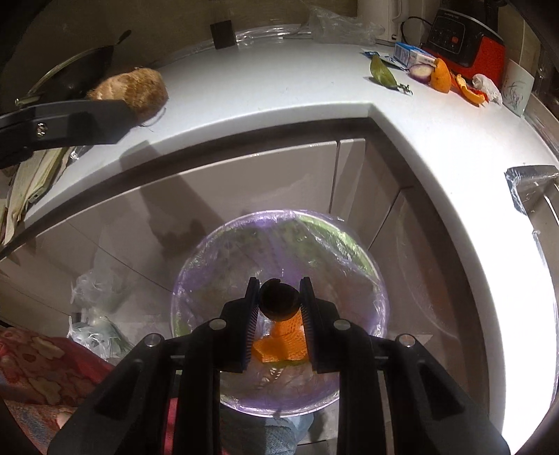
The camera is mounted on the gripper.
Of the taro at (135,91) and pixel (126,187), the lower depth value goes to the taro at (135,91).
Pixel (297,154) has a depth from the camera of 0.24 meters.
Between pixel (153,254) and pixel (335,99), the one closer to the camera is pixel (335,99).
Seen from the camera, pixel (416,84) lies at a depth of 0.21 meters.
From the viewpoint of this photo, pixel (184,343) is 0.07 meters away.
